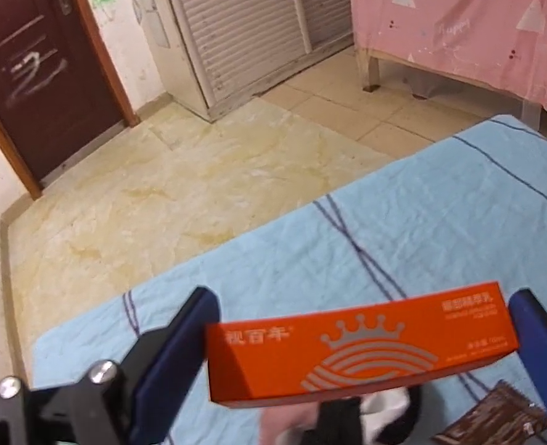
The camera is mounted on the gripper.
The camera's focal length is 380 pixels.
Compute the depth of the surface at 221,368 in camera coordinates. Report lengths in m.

0.101

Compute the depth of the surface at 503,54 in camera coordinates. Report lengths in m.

1.133

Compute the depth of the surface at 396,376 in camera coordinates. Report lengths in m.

0.092

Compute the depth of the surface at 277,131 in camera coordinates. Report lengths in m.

1.836

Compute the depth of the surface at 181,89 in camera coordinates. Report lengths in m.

2.167

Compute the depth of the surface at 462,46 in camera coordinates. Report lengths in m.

1.264

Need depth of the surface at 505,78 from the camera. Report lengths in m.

1.177

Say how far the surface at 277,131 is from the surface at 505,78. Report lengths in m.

1.081

